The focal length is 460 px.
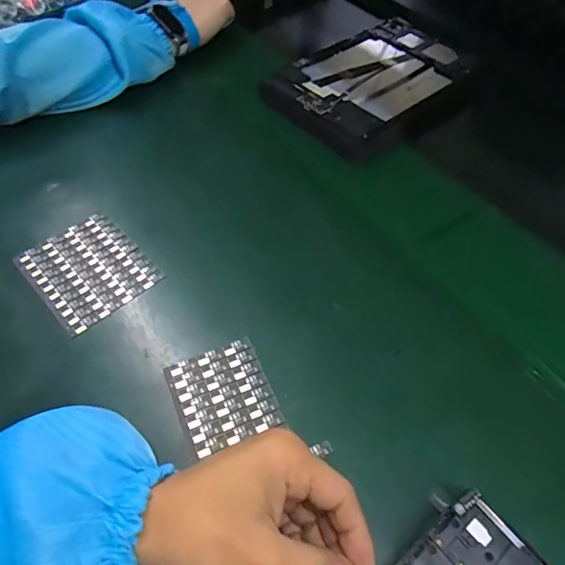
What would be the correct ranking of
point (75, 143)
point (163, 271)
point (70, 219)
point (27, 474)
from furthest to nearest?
point (75, 143) > point (70, 219) > point (163, 271) > point (27, 474)

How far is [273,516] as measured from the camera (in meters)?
0.221

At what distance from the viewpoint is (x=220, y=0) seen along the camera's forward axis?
588 millimetres

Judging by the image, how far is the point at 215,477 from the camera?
0.712ft

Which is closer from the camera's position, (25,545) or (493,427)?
(25,545)

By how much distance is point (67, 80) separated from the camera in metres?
0.480

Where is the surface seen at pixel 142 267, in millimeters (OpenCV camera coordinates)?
(-116, -12, 381)

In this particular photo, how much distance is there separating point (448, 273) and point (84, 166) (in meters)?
0.363

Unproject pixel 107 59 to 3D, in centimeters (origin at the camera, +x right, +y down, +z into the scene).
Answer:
(-18.7, -23.7, 49.2)

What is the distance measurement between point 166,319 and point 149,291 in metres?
0.030

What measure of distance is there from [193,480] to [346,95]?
1.400 ft

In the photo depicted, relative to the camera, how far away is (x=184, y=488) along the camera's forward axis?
217 mm

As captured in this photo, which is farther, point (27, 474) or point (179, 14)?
point (179, 14)

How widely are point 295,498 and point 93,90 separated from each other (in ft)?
1.537

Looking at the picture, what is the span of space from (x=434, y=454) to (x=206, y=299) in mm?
201

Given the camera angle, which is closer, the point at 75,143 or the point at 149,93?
the point at 75,143

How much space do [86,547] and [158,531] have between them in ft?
0.097

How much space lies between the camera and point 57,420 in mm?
243

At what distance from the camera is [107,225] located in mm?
405

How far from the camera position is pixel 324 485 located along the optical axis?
0.223 meters

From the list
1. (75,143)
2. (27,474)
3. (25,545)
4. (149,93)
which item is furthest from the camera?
(149,93)

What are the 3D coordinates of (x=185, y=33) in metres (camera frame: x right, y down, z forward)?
(-0.113, -0.289, 0.536)

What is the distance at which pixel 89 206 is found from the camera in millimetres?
435
